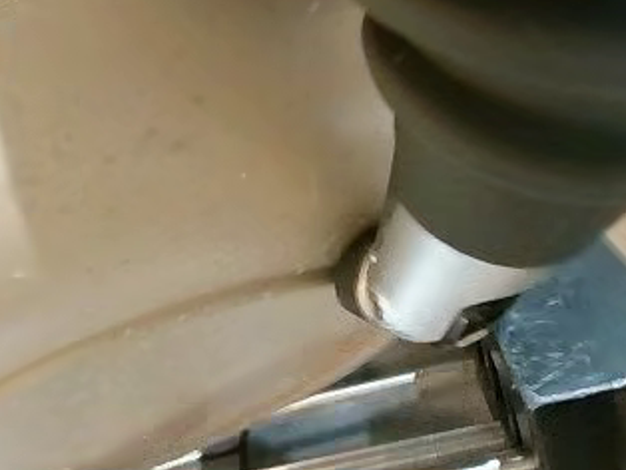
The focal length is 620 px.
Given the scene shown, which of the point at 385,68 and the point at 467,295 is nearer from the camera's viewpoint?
the point at 385,68

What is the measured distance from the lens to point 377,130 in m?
0.107

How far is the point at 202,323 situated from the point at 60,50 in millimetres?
63

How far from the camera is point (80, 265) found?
9.9 cm

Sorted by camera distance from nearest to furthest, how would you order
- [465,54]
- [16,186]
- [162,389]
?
[465,54]
[16,186]
[162,389]

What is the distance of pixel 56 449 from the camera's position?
0.503ft

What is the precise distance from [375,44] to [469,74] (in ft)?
0.052

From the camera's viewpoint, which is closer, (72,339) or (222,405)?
(72,339)

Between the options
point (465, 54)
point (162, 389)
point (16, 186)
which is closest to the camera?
point (465, 54)

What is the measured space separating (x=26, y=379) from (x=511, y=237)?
0.087m

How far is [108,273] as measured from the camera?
101 millimetres

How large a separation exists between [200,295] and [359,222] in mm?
32

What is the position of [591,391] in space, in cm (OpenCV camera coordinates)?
(7.1, 4.1, 17.8)

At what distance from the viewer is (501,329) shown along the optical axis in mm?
184

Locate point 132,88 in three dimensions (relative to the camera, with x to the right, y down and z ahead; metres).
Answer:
(-0.030, -0.024, 0.099)

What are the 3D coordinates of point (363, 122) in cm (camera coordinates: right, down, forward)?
(0.8, -1.9, 10.6)

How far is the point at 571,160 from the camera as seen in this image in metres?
0.071

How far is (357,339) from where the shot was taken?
17.8 centimetres

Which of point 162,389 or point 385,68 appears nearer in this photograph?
point 385,68

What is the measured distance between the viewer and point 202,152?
104 millimetres

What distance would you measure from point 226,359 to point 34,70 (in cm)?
8.3

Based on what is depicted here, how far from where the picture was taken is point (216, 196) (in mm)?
106

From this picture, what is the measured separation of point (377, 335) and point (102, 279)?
0.101m
